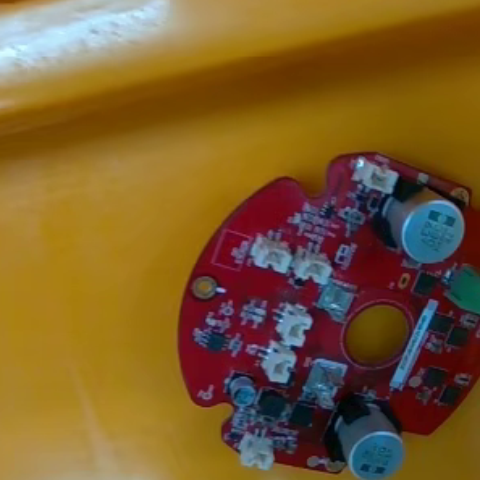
Could a hand that only just wraps around the round circuit board at [273, 312] manage to wrap around the green block at [472, 290]?
Answer:
yes
Would placing the green block at [472, 290] require more free space than placing the round circuit board at [273, 312]?
Answer:
no
Turning the photo upside down by spinning it 180 degrees, on which side would the green block at [472, 290] appear, right or left?
Answer:
left
